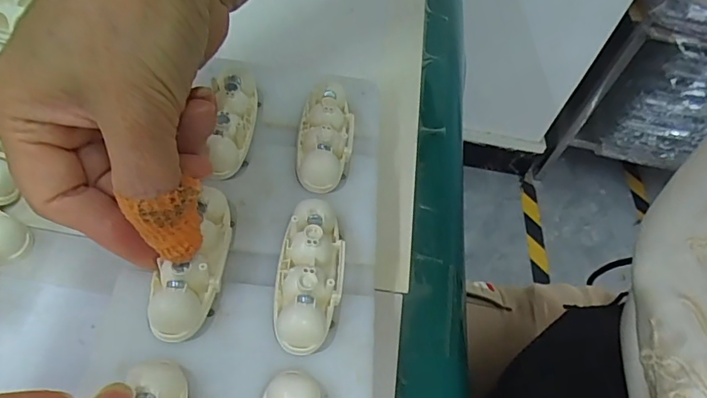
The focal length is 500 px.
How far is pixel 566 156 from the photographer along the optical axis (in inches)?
53.25

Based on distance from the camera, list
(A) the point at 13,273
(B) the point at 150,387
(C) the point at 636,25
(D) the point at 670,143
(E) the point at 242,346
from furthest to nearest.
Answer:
(D) the point at 670,143 → (C) the point at 636,25 → (A) the point at 13,273 → (E) the point at 242,346 → (B) the point at 150,387

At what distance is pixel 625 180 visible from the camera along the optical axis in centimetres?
145.6

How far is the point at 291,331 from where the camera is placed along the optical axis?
0.177m

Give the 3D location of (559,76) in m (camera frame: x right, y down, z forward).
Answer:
(0.465, -0.277, 1.122)

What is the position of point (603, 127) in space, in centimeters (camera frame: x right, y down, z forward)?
(63.3, -18.2, 125.6)

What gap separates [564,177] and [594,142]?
18.3 cm

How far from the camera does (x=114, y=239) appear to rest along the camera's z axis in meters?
0.176

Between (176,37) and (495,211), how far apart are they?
128.8 centimetres

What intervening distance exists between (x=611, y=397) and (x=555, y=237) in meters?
1.088

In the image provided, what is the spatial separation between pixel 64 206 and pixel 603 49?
116.8cm

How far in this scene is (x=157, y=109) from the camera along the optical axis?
15.3cm

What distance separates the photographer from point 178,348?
0.578 ft

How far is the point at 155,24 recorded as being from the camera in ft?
0.482

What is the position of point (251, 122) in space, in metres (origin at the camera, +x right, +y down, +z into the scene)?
(-0.049, -0.037, 0.239)

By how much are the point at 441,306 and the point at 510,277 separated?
108.3 cm

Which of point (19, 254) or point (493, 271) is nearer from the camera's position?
point (19, 254)

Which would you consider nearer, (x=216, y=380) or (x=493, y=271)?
(x=216, y=380)

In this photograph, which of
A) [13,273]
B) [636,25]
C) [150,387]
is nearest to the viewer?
[150,387]

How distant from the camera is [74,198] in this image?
0.173 meters

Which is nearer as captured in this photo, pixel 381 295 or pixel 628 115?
pixel 381 295

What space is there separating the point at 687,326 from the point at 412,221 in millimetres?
119

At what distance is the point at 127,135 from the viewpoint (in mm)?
151
